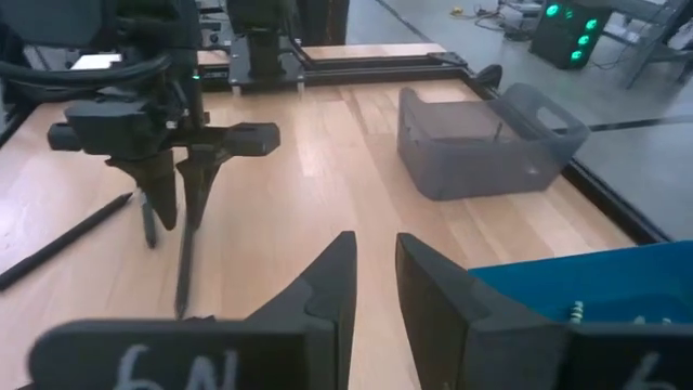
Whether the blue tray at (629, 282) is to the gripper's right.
Yes.
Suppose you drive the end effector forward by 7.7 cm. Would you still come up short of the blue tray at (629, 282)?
Yes.
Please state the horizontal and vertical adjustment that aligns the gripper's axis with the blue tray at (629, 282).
Right: 23.8 cm; down: 12.5 cm.
